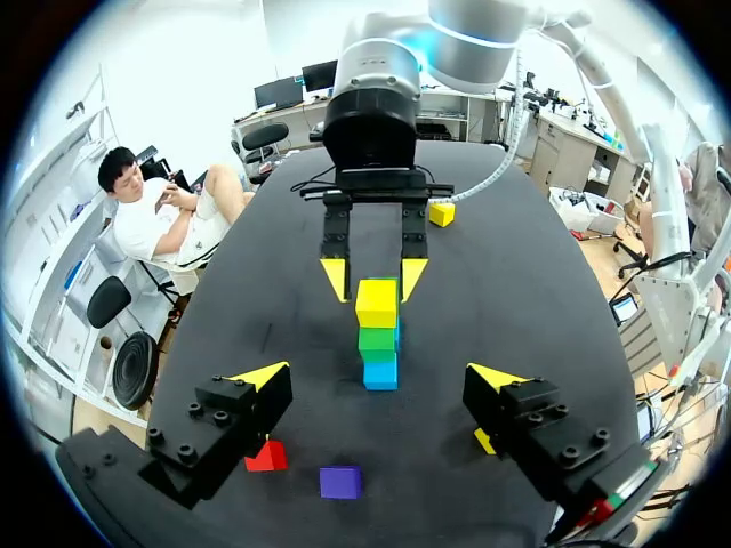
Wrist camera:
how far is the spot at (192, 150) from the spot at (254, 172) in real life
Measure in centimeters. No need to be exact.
~109cm.
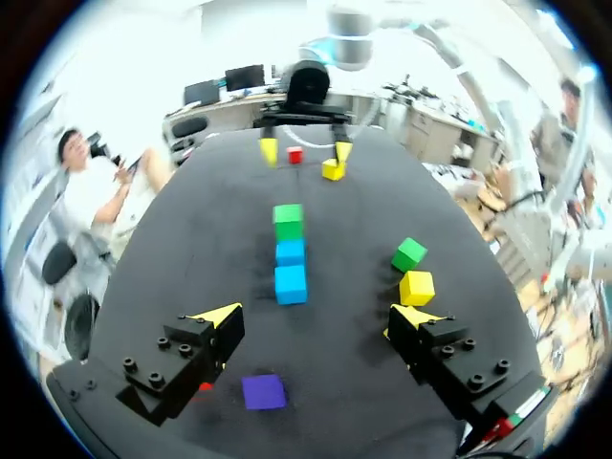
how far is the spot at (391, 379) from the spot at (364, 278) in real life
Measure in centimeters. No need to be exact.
~13cm.
